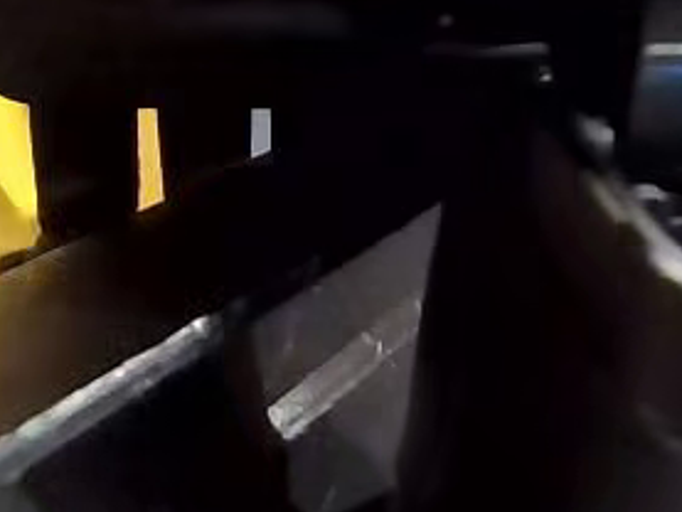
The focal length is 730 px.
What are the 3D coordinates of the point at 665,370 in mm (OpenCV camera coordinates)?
(20, 7, 48)

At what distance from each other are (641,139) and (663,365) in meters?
0.01

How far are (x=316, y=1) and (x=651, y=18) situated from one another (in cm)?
2.3

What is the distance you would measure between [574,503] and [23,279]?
5.8 cm

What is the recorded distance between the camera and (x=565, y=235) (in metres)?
0.05

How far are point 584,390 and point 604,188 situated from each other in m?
0.01

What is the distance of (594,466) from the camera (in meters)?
0.05

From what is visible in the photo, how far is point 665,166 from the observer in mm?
54

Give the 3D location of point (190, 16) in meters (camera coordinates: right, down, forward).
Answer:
(-0.011, -0.018, 0.055)

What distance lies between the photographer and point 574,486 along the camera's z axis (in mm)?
55

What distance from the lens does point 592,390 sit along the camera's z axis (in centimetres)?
5.2

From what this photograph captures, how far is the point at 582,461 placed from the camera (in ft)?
0.18

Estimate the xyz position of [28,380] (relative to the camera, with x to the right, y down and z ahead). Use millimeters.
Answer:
(-29, 11, 64)

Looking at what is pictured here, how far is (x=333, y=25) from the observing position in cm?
5.7

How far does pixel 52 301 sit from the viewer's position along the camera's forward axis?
0.241ft

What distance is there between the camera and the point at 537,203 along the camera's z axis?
0.06m
